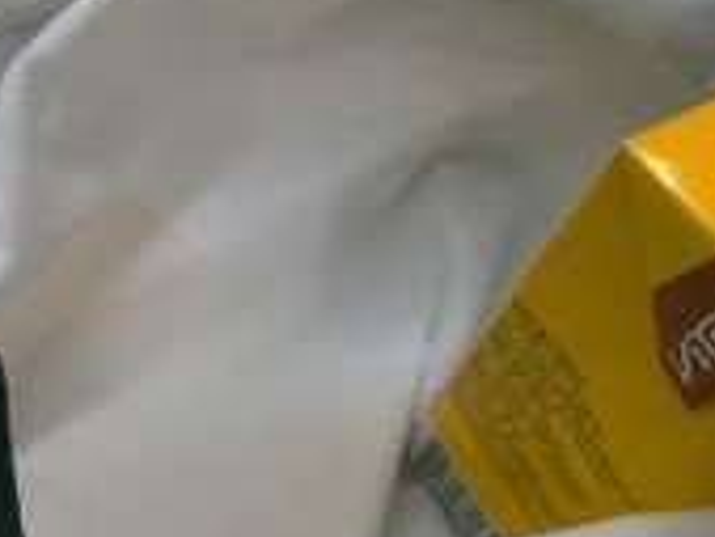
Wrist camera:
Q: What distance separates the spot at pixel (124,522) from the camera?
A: Looks like 16.9 cm.
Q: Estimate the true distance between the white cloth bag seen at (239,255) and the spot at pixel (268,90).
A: Roughly 3.6 cm.
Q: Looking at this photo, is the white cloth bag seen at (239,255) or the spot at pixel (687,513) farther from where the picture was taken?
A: the white cloth bag seen at (239,255)
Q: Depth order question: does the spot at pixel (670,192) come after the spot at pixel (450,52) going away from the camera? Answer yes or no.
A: no
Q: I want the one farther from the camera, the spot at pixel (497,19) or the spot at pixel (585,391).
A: The spot at pixel (497,19) lies farther out.
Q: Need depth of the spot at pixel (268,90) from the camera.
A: Approximately 19.3 cm.
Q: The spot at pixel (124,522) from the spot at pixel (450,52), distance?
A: I'd say 11.8 cm.
